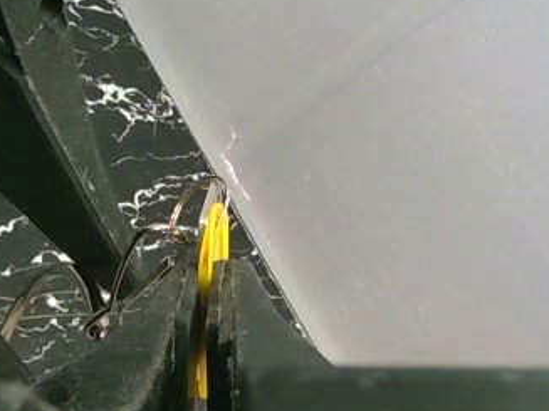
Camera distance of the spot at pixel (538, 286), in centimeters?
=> I'd estimate 66.9 centimeters.
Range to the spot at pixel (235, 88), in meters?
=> 0.813 meters from the camera.
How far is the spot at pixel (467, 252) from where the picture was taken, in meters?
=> Roughly 0.700 meters.
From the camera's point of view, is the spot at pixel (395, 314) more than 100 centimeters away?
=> nope
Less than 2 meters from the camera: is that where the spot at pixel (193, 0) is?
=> yep
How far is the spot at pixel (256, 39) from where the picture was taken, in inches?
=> 31.0 inches or so.
